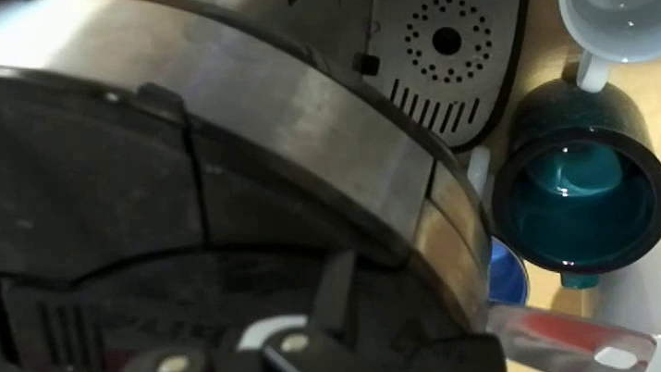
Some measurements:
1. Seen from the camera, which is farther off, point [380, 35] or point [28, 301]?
point [380, 35]
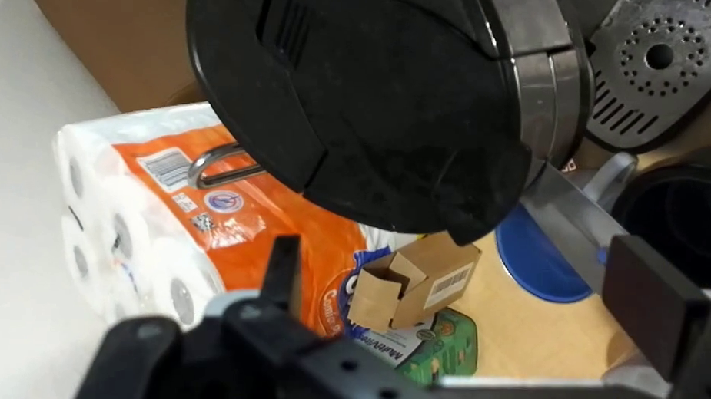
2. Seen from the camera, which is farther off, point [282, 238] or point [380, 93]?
point [380, 93]
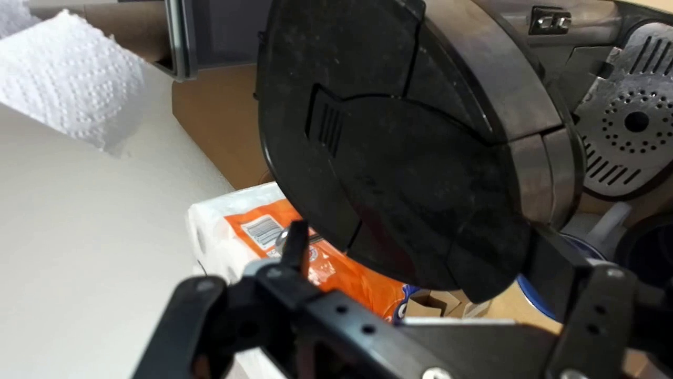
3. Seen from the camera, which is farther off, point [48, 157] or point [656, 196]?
point [48, 157]
